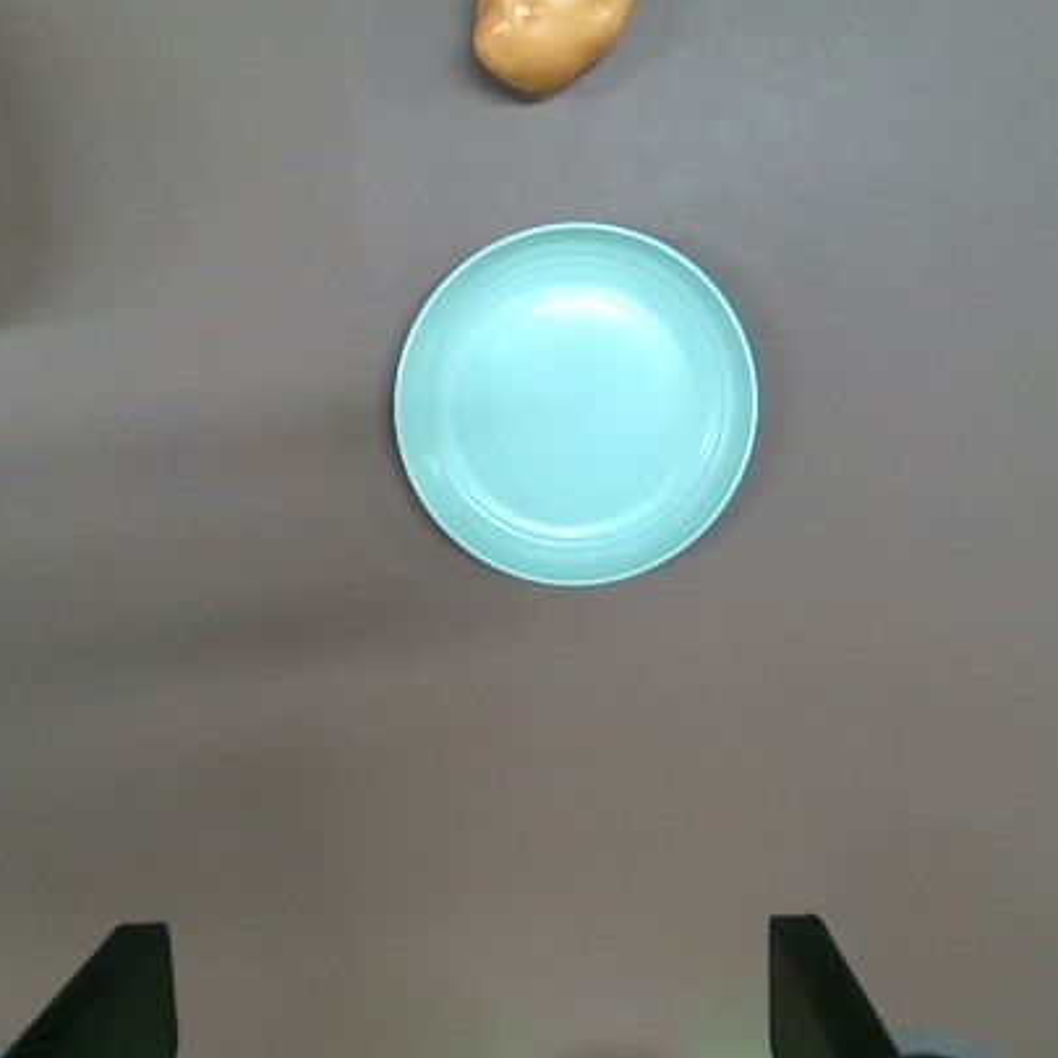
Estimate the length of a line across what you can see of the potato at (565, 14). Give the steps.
Physical size ~ 7.3 cm
Endpoints: (476, 14), (630, 14)
Size in the image = 630 - 476 = 154 px
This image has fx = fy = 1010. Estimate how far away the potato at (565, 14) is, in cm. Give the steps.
Distance = focal length * physical size / size in the image = 1010 * 7.3 / 154 = 47.9 cm
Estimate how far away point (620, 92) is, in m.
0.522
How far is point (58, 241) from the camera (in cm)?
54.1
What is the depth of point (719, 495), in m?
0.565
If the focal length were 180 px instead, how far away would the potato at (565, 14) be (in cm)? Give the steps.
Distance = focal length * physical size / size in the image = 180 * 7.3 / 154 = 8.5 cm
